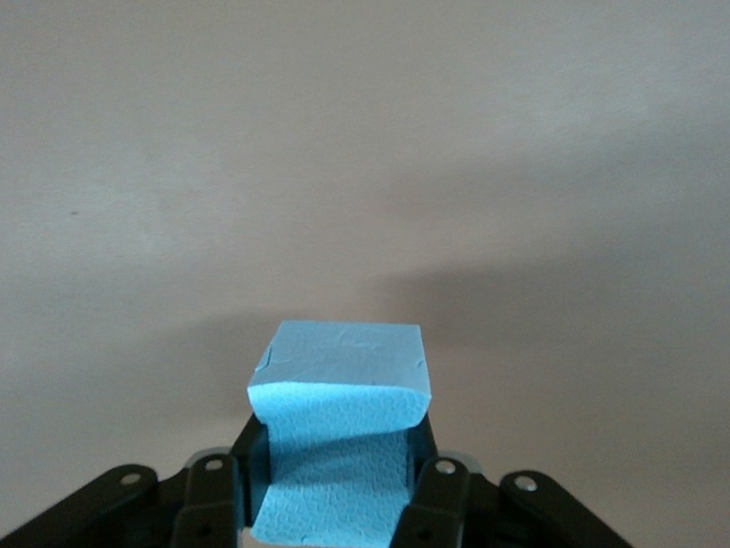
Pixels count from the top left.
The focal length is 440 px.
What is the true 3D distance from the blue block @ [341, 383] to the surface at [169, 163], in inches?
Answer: Around 9.2 inches, point to point.
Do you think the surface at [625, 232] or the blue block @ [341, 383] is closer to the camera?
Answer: The blue block @ [341, 383] is the nearer one.
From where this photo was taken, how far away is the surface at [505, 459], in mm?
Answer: The surface at [505, 459] sits about 341 millimetres away.
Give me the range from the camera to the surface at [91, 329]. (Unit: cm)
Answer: I'd estimate 31.4 centimetres.
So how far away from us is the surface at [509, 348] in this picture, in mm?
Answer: The camera is 323 millimetres from the surface at [509, 348].
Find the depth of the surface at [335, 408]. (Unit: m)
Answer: 0.129 metres.
